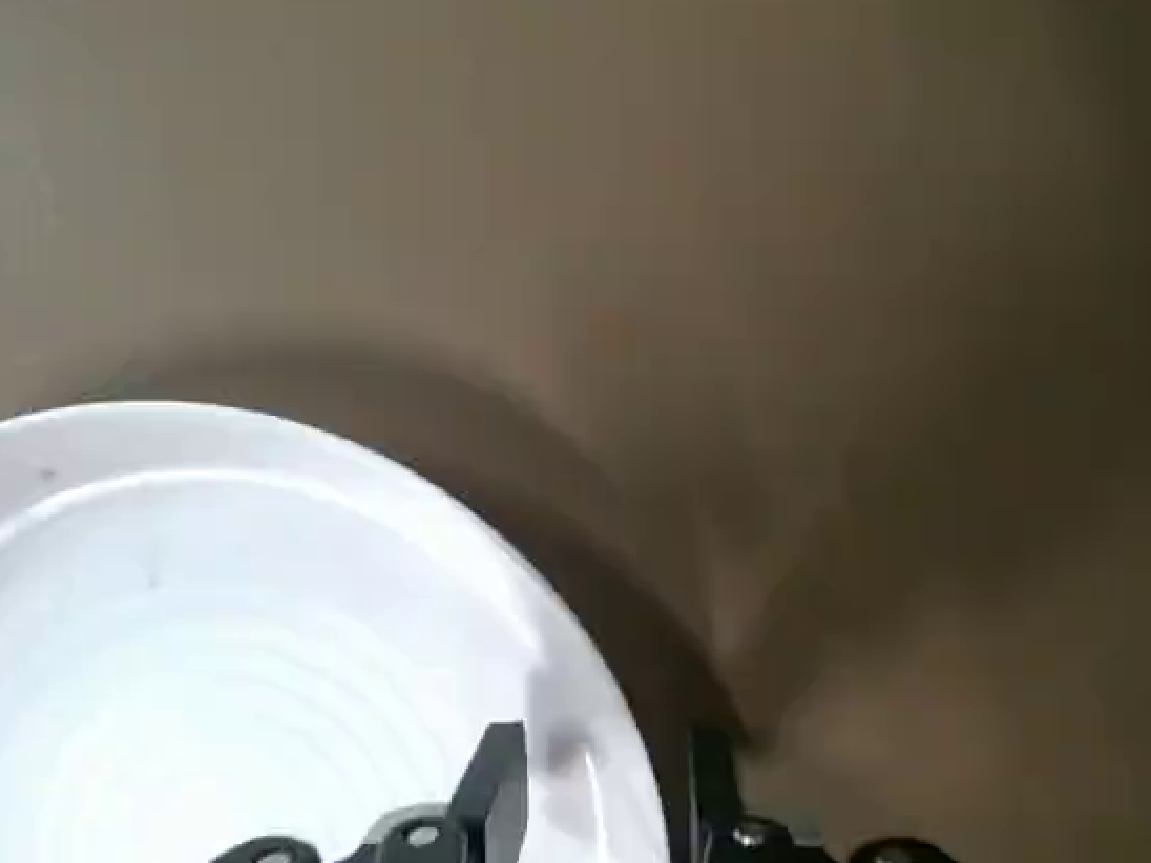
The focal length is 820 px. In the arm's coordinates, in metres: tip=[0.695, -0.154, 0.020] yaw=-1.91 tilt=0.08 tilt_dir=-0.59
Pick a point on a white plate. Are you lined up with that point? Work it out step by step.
White plate: pixel (255, 633)
Where the gripper would land: (611, 762)
Error right in the picture: about -0.075 m
Error up in the picture: about 0.022 m
Picture right, in the arm's axes = (cos(yaw), sin(yaw)) = (cos(-1.91), sin(-1.91)) = (-0.333, -0.943)
Picture up, in the arm's axes = (-sin(yaw), cos(yaw)) = (0.943, -0.333)
Move = error right * picture right + error up * picture up = -0.075 * (-0.333, -0.943) + 0.022 * (0.943, -0.333) = (0.046, 0.063) m
Goal = tip + move = (0.695, -0.154) + (0.046, 0.063) = (0.741, -0.091) m
Distance to move = sqrt(0.046^2 + 0.063^2) = 0.078 m
Lined up (within 0.02 m)? 0.078 >= 0.02, so no
